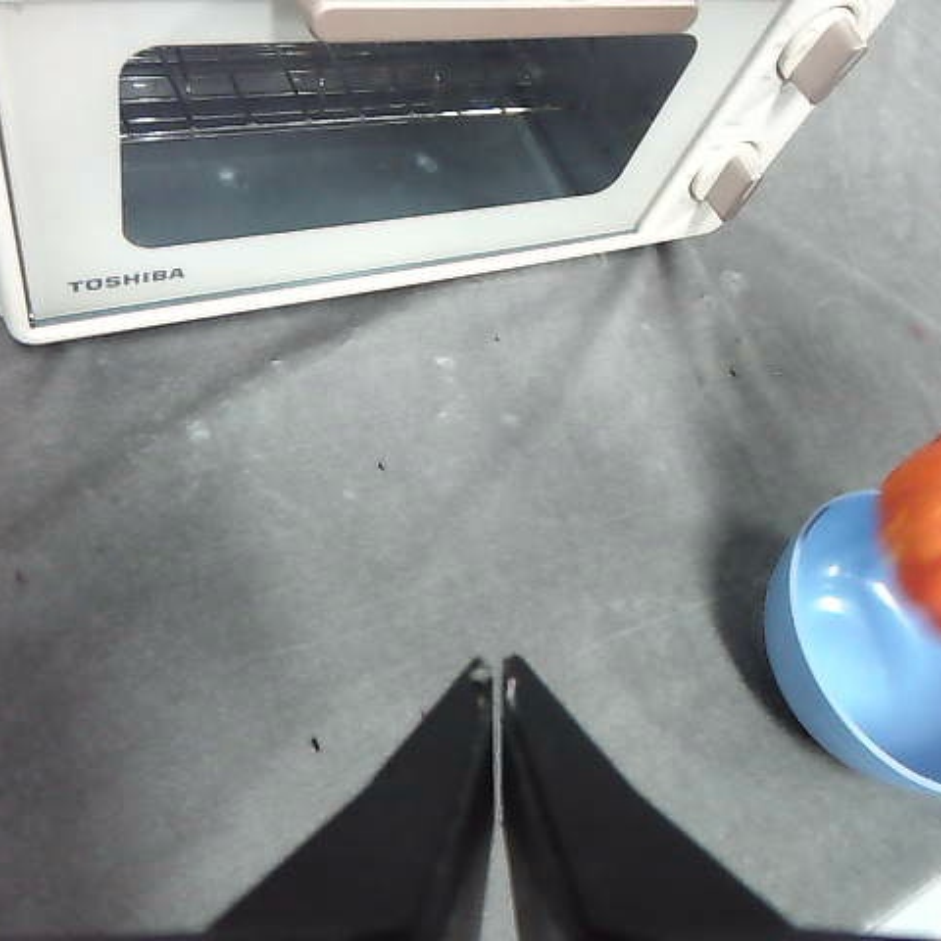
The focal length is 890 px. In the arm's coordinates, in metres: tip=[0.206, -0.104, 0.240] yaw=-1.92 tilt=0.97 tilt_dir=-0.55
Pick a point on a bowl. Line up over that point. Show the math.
Bowl: pixel (926, 714)
Spot straight below the gripper: (317, 892)
Error right in the picture ≈ 0.275 m
Error up in the picture ≈ 0.087 m
Picture right, in the arm's axes = (cos(yaw), sin(yaw)) = (cos(-1.92), sin(-1.92)) = (-0.342, -0.940)
Picture up, in the arm's axes = (-sin(yaw), cos(yaw)) = (0.940, -0.342)
Move = error right × picture right + error up × picture up = 0.275 × (-0.342, -0.940) + 0.087 × (0.940, -0.342) = (-0.012, -0.288) m
New position = tip + move = (0.206, -0.104) + (-0.012, -0.288) = (0.194, -0.392) m
Distance to move = √((-0.012)² + (-0.288)²) = 0.288 m
Already lined up (within 0.02 m)? 0.288 ≥ 0.02, so no
